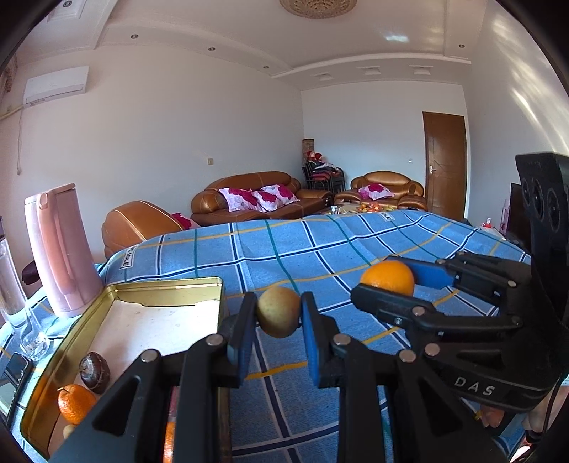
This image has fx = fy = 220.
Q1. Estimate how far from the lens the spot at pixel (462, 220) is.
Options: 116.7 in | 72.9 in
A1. 116.7 in

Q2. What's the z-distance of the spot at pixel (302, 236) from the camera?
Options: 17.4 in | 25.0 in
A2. 17.4 in

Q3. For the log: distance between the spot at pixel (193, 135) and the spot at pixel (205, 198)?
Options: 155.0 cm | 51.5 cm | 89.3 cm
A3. 89.3 cm

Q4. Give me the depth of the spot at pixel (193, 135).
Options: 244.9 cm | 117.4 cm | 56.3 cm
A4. 244.9 cm

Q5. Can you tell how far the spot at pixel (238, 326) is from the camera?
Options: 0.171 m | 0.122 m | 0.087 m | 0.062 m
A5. 0.087 m

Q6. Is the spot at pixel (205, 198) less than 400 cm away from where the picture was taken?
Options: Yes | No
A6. Yes

